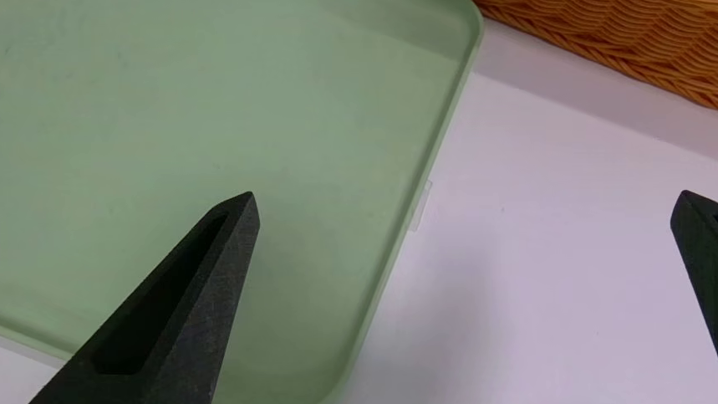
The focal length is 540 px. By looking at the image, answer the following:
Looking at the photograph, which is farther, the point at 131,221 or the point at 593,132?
the point at 593,132

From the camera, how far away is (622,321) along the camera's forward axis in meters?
0.242

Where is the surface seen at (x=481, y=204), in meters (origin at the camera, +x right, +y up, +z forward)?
(0.062, -0.001, 0.270)

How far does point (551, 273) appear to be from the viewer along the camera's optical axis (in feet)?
0.829

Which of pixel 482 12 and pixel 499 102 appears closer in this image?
pixel 499 102

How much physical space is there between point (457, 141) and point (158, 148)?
0.150m

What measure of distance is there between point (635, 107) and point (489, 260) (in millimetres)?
144

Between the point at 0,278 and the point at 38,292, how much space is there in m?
0.017

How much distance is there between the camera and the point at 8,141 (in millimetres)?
270

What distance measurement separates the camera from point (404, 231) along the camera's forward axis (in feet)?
0.837

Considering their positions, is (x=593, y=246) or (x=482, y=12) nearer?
(x=593, y=246)

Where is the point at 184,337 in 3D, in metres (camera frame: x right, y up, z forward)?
(-0.025, -0.020, 0.081)

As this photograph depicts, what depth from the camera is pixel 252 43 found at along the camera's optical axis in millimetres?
311

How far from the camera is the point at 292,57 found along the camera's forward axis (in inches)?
12.14

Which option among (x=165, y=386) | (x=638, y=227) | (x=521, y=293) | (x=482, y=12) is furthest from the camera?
(x=482, y=12)

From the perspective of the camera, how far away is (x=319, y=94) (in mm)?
296

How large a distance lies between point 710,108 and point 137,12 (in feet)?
1.108

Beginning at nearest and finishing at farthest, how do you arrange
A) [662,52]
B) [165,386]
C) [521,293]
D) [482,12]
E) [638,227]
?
[165,386] → [521,293] → [638,227] → [662,52] → [482,12]

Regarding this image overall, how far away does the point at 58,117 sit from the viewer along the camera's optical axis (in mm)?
279

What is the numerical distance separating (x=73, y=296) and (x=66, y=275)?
10 mm

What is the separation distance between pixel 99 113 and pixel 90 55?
0.126 feet

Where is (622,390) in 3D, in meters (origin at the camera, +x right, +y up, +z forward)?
(0.117, -0.084, 0.225)

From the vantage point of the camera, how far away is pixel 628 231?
0.267 meters
